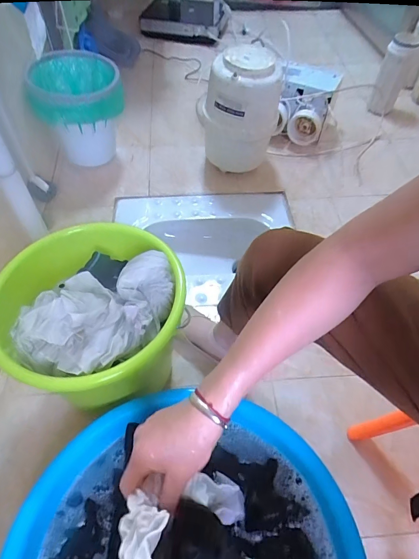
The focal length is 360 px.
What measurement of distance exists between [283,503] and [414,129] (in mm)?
1463

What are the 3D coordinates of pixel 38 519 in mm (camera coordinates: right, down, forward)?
(-268, 377, 563)

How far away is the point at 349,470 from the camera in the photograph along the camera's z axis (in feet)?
2.314

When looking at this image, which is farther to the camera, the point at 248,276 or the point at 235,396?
the point at 248,276

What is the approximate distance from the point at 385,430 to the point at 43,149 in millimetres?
1154

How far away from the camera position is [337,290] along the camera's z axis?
0.353m

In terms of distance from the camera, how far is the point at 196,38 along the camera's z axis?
5.432 ft

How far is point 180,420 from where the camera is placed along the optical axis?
35.7 centimetres

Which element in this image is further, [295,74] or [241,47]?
[295,74]

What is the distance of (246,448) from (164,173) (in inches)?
37.16

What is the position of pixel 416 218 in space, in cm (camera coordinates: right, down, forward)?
(16.9, -4.9, 29.3)

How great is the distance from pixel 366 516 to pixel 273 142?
115.6 centimetres

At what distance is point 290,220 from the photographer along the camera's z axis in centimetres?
116.9

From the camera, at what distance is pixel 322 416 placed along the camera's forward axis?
787 millimetres

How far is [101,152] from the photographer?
1.172 meters

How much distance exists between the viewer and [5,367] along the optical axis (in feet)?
1.693

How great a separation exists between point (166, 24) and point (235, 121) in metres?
0.919

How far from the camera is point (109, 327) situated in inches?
22.28

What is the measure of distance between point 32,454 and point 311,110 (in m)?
1.304

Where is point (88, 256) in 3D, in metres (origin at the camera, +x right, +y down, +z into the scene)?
(-0.241, -0.046, 0.715)

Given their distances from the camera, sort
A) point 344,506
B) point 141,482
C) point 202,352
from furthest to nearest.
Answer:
point 202,352
point 344,506
point 141,482

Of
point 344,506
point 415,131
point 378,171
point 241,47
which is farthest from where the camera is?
point 415,131

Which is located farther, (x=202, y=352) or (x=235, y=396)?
(x=202, y=352)
